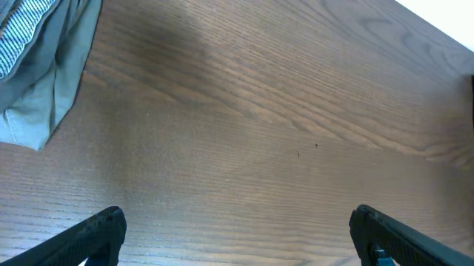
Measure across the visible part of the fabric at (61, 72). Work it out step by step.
Actual span ≈ 14.0 cm
Edge pixels: (13, 143), (96, 22)
Apparent span = √((96 − 13)² + (143 − 22)²) = 147 px
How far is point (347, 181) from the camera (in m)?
0.385
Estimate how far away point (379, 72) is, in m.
0.466
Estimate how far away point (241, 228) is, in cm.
29.3
